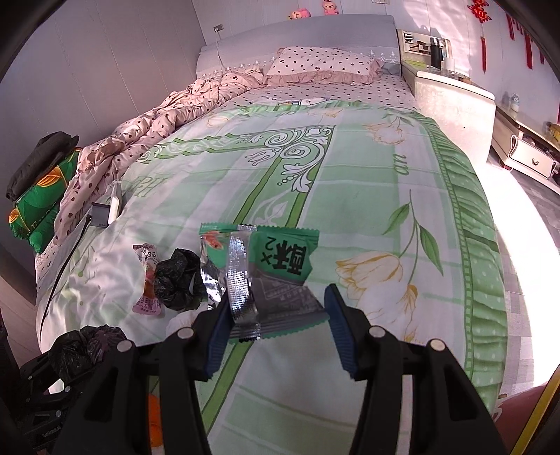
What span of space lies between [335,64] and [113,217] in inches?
57.20

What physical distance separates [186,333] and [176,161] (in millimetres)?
597

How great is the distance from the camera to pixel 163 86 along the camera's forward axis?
4.873 feet

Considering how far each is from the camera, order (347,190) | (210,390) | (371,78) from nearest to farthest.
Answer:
1. (210,390)
2. (347,190)
3. (371,78)

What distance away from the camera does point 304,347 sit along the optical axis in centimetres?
17.8

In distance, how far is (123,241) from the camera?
1.190 ft

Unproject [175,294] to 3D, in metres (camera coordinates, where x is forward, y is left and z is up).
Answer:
(0.223, 0.120, -0.064)

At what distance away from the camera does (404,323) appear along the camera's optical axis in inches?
6.36

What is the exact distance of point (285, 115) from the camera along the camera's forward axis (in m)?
0.587

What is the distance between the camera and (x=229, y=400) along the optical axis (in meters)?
0.152

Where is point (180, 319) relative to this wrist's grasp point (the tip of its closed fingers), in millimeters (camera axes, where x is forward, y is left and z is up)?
(49, 95, -40)

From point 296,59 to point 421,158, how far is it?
1418mm

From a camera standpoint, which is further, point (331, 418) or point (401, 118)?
point (401, 118)

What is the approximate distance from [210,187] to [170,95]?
1613 mm

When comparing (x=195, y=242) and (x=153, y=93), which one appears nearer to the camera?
(x=195, y=242)

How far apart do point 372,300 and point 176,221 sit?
0.339m

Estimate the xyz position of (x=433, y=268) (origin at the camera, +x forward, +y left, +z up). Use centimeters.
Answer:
(18.2, -16.0, -3.2)

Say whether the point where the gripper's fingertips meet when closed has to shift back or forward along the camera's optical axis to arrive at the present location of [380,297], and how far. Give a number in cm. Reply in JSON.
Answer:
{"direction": "forward", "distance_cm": 5.6}

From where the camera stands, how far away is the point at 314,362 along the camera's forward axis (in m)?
0.165

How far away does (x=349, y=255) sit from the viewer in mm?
227

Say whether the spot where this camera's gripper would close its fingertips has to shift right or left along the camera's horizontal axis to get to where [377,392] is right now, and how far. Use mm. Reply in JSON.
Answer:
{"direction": "right", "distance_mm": 27}

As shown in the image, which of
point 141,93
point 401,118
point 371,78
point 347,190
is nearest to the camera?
point 347,190

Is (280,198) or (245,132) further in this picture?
(245,132)

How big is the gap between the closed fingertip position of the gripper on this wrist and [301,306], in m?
0.025

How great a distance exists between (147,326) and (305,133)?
0.483 m

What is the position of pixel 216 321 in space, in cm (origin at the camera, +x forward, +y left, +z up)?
(8.5, 2.7, -3.5)

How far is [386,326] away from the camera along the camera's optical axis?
0.167 metres
